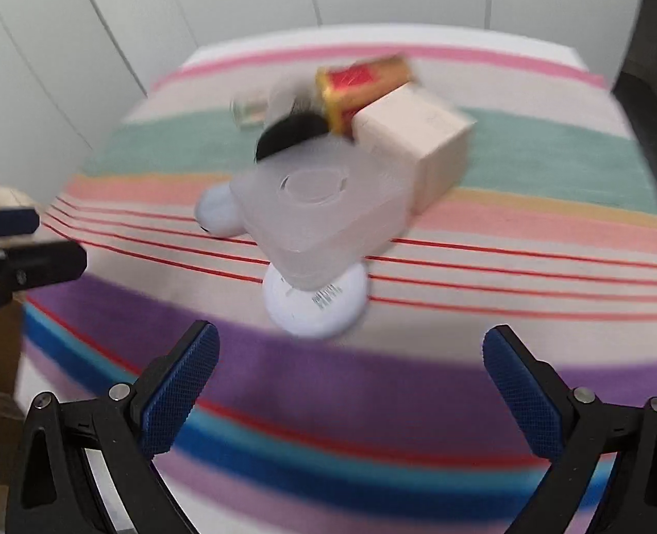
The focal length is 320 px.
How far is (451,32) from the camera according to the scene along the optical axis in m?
0.27

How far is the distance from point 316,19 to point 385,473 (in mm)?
970

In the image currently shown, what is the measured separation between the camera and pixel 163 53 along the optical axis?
885mm

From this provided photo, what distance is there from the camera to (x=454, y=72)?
238 mm

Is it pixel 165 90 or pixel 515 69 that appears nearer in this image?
pixel 515 69

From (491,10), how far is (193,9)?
89.3 centimetres

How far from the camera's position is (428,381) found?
14.4cm

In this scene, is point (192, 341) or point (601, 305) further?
point (601, 305)

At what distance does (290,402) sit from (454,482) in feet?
0.30

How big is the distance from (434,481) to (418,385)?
0.169 feet

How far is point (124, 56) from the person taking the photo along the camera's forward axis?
0.90m

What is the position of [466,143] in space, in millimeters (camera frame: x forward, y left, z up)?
(154, -76, 67)

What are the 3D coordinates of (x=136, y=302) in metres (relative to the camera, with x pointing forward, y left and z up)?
(0.199, 0.138, -0.029)

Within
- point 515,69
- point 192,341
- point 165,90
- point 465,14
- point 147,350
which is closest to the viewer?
point 192,341

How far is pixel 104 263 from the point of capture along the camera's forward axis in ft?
0.73

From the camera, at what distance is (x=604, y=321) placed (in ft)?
0.42

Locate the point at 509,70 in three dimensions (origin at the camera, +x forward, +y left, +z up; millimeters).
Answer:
(229, -176, 189)

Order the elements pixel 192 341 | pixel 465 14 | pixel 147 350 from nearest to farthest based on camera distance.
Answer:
1. pixel 192 341
2. pixel 147 350
3. pixel 465 14

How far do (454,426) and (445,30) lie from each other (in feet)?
1.28

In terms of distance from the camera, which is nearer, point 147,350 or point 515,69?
point 147,350

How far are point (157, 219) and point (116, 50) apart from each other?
4.218 ft

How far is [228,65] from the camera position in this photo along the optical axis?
1.067 ft

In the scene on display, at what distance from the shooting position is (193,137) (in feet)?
0.87
